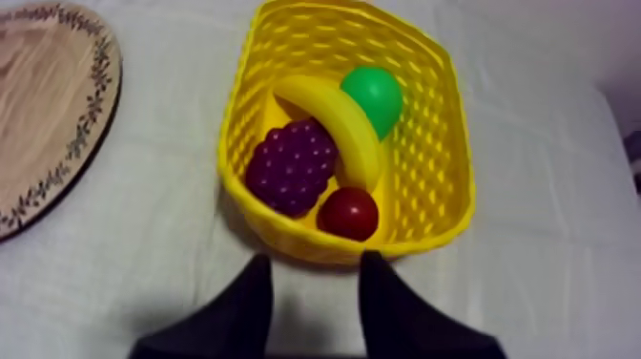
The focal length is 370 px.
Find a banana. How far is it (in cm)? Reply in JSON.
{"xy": [337, 123], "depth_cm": 30.7}
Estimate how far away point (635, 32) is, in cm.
50.2
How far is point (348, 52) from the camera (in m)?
0.355
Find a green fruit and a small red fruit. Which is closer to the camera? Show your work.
Green fruit: pixel (372, 95), depth ≈ 32.4 cm
Small red fruit: pixel (348, 213), depth ≈ 29.0 cm
Depths: 29.0 < 32.4
Closer: small red fruit
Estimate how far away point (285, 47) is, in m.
0.331
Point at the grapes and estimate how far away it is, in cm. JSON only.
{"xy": [292, 164], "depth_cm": 28.8}
